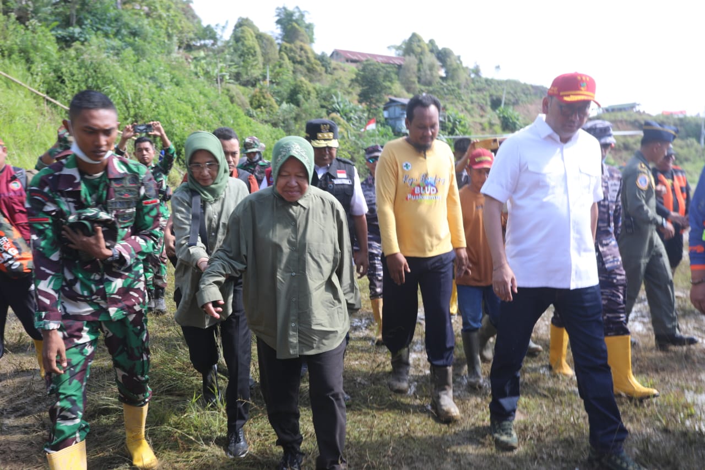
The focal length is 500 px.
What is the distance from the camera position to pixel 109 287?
2680 millimetres

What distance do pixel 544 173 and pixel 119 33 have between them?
17907 mm

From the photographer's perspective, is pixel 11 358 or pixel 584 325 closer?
pixel 584 325

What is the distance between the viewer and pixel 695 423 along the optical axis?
3.39 metres

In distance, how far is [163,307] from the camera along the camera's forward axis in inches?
238

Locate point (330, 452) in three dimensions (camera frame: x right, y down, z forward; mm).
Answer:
(-116, 1157, 2678)

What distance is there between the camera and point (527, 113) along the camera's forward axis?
65.1 meters

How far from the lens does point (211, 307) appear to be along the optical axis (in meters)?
2.52

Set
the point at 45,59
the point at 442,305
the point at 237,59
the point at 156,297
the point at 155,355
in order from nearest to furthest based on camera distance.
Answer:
the point at 442,305 → the point at 155,355 → the point at 156,297 → the point at 45,59 → the point at 237,59

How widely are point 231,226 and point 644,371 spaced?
3873mm

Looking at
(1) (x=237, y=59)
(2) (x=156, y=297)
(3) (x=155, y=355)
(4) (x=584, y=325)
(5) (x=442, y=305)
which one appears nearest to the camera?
(4) (x=584, y=325)

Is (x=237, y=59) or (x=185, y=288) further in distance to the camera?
(x=237, y=59)

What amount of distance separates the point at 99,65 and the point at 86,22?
3670mm

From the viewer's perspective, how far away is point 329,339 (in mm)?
2709

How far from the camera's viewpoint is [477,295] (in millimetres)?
4363

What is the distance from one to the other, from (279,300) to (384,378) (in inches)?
80.0

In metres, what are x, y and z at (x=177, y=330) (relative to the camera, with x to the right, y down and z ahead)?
(-1.80, 0.99, 5.18)

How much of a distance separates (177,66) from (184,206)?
1786 centimetres

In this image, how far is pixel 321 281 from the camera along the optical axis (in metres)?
2.75

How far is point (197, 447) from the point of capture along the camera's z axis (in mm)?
3209

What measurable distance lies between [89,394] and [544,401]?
11.6ft

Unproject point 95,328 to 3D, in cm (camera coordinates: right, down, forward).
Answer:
(-139, 50, 271)

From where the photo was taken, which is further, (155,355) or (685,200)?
(685,200)
